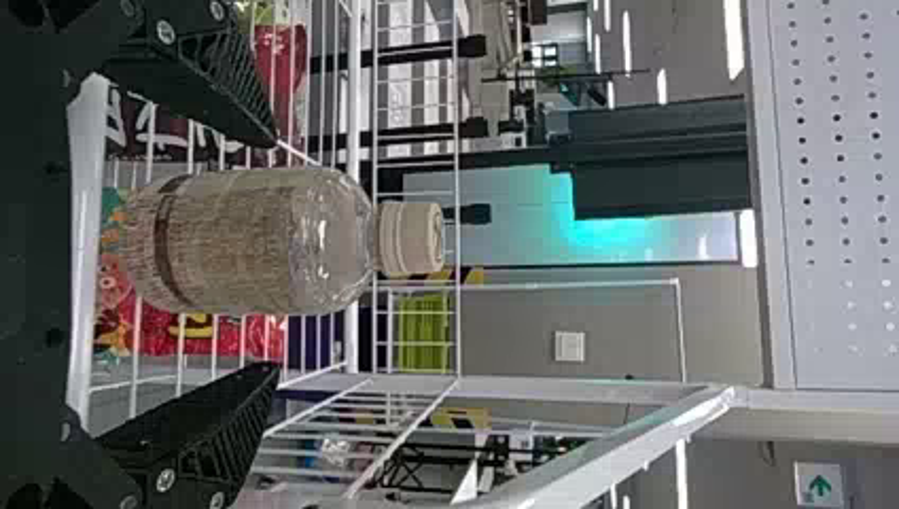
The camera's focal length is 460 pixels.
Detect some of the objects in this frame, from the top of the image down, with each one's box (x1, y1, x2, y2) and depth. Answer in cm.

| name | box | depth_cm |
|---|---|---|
| white perforated metal panel | [751, 0, 899, 390] | 35.3 |
| white wall switch | [556, 331, 585, 363] | 189.3 |

